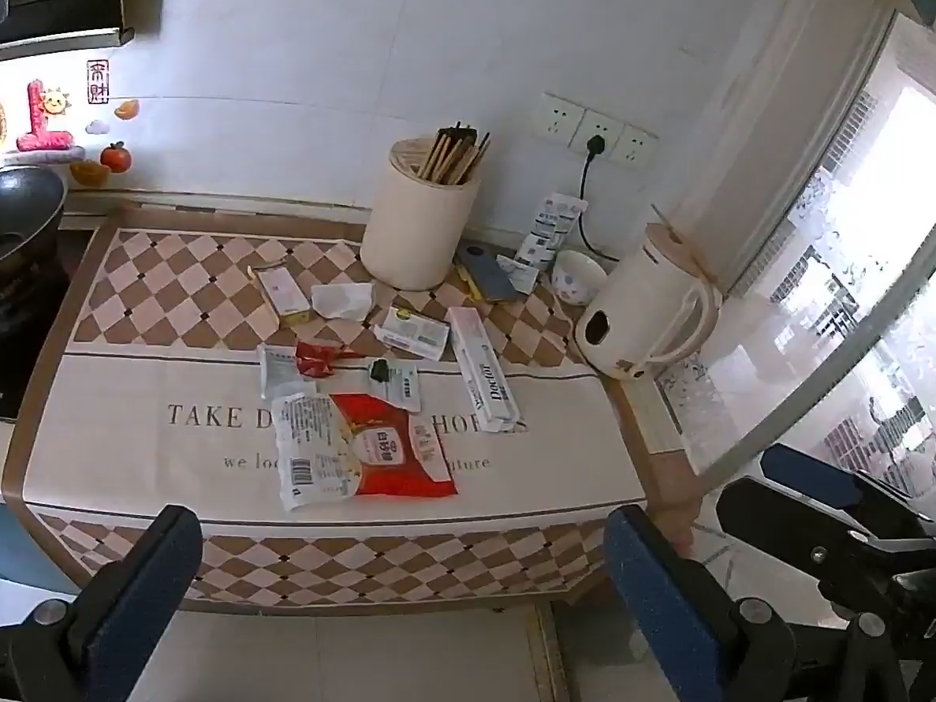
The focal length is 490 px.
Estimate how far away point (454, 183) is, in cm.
67.3
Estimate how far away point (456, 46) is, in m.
0.627
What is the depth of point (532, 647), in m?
1.180
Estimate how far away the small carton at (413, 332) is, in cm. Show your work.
Real size ≈ 10.4 cm
Edges: (381, 322), (447, 344)
Size in the image = sqrt((447 - 381)^2 + (344 - 322)^2) = 70 px
Depth = focal length * real size / size in the image = 490 * 10.4 / 70 = 72.8 cm
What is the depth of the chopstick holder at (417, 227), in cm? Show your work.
Real size ≈ 14.8 cm
Edges: (374, 199), (463, 229)
Size in the image = sqrt((463 - 374)^2 + (229 - 199)^2) = 94 px
Depth = focal length * real size / size in the image = 490 * 14.8 / 94 = 77.1 cm
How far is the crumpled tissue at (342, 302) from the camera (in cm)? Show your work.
Real size ≈ 9.9 cm
Edges: (311, 302), (374, 302)
Size in the image = 374 - 311 = 63 px
Depth = focal length * real size / size in the image = 490 * 9.9 / 63 = 77.0 cm
